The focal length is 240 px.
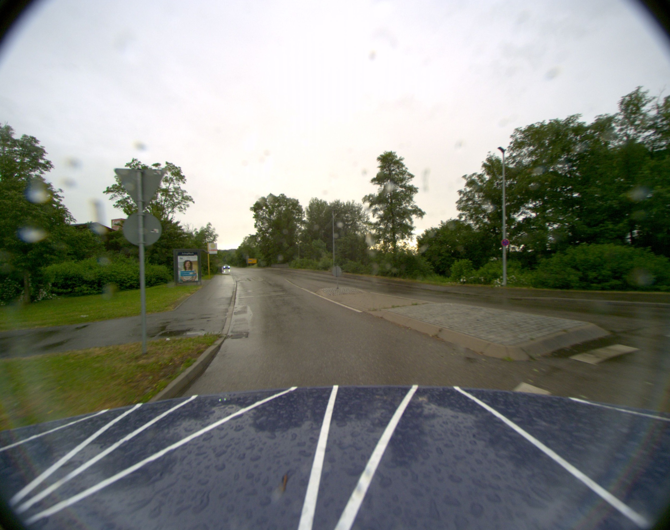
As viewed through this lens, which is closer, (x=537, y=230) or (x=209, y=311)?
(x=209, y=311)

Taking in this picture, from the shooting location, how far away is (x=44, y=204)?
1105cm

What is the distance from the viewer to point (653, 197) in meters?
11.0

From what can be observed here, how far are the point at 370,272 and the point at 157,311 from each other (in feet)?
61.0

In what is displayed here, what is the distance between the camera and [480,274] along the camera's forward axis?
15886 millimetres

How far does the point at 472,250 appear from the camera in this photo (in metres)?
20.2

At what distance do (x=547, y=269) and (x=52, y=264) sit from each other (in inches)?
941

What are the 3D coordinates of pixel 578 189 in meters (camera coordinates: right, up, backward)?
(14.20, 4.60, -13.78)

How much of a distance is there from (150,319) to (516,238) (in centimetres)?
2025

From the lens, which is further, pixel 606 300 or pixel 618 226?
pixel 618 226

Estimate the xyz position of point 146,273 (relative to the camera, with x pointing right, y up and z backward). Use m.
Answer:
(-14.35, -0.46, -17.84)

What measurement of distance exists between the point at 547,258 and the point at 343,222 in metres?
41.6

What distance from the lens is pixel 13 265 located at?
1001cm

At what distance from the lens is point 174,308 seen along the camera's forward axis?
9.51 m

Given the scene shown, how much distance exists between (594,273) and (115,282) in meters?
27.3

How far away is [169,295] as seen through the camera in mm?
12506

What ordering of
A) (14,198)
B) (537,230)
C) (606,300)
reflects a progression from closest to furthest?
(606,300) < (14,198) < (537,230)

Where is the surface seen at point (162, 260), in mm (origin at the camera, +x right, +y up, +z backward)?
(-15801, 654, -21369)

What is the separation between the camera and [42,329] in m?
6.86

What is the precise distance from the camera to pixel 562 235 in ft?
44.8

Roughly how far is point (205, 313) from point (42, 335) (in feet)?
12.9

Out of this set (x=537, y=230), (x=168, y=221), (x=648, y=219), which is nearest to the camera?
(x=648, y=219)

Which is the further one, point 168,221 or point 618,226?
point 168,221
